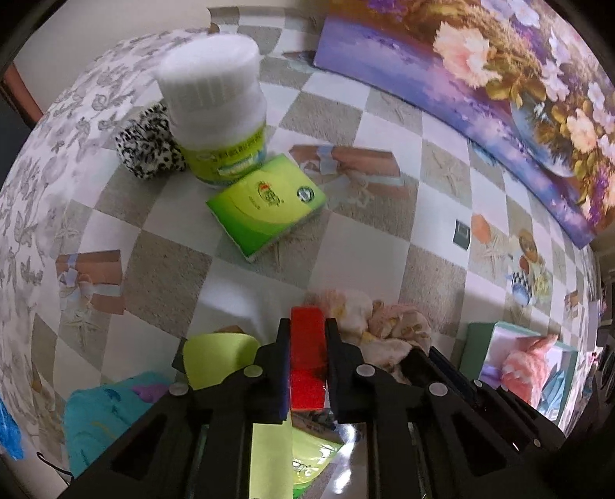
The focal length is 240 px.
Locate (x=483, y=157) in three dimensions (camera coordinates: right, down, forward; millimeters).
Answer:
(220, -120, 223)

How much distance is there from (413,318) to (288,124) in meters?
0.184

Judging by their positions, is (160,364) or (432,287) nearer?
(160,364)

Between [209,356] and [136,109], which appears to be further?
[136,109]

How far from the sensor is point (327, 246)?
16.6 centimetres

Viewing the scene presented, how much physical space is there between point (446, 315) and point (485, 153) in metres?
0.223

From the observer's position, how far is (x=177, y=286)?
0.145 meters

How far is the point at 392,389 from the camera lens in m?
0.065

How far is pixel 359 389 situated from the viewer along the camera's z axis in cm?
6.9

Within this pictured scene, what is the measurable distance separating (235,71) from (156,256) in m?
0.132

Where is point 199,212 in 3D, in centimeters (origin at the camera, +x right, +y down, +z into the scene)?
(-7.8, -2.8, 16.0)

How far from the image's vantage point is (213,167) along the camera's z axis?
130 millimetres

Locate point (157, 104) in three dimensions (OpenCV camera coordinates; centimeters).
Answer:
(-12.8, -12.9, 14.8)

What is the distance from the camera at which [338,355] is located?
86 mm

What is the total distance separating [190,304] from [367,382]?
12.3cm

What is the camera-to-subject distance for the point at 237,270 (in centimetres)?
15.3

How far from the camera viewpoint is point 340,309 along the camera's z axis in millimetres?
129

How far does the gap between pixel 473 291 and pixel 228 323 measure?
0.203 meters

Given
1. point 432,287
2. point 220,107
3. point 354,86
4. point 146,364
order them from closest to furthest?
point 220,107
point 146,364
point 432,287
point 354,86

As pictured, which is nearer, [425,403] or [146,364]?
[425,403]

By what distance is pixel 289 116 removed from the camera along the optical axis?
193 mm

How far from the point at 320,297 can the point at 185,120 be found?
134 mm

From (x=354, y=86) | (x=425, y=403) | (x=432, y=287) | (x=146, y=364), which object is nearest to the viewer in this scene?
(x=425, y=403)
